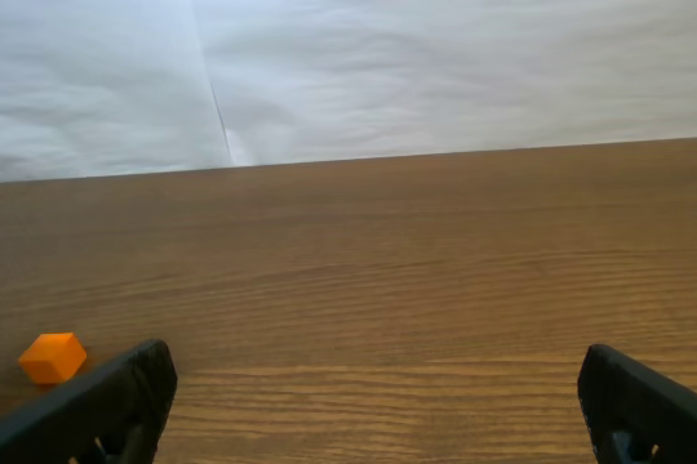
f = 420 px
1. Do you know how far the fingertips are from the orange cube located at x=52, y=357? Use centimetres. Return JSON.
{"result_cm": 32.1}
